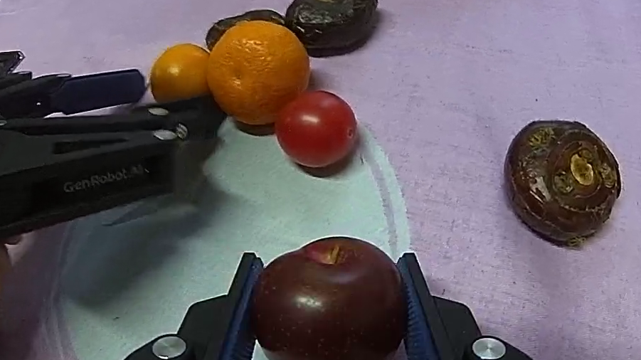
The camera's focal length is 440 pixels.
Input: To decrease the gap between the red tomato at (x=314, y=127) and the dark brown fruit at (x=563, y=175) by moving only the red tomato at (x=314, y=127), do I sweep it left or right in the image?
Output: right
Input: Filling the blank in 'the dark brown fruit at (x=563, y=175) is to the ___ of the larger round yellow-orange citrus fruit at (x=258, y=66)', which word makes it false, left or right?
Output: left
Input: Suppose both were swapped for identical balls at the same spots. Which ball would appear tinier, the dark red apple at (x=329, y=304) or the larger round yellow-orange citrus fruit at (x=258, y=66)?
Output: the larger round yellow-orange citrus fruit
